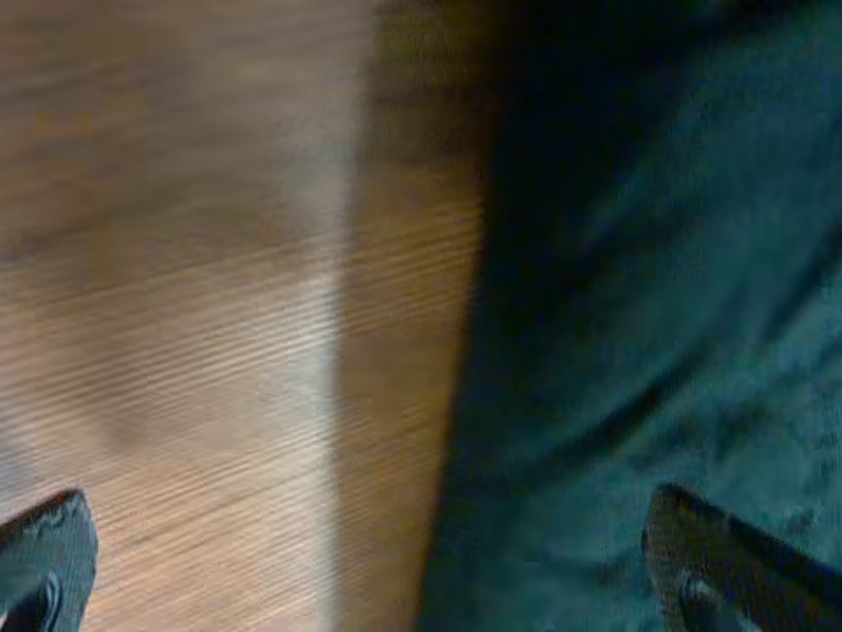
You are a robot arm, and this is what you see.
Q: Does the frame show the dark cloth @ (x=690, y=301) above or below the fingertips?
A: In the frame, the dark cloth @ (x=690, y=301) is above the fingertips.
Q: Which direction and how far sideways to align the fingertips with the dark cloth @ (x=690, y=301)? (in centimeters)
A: Something like 9.8 cm right.
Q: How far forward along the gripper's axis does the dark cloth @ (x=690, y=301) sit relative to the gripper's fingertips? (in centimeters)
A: Something like 8.9 cm.
